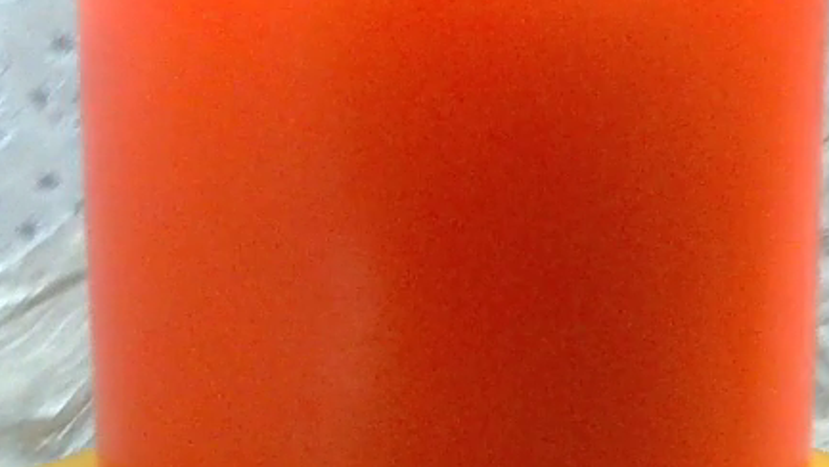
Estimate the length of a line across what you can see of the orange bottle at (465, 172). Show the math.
True span: about 5.3 cm
Opposite edges: (87, 172), (820, 172)
Apparent span = 820 - 87 = 733 px
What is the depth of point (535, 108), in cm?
4.4
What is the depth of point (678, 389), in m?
0.048
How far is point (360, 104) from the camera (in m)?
0.044
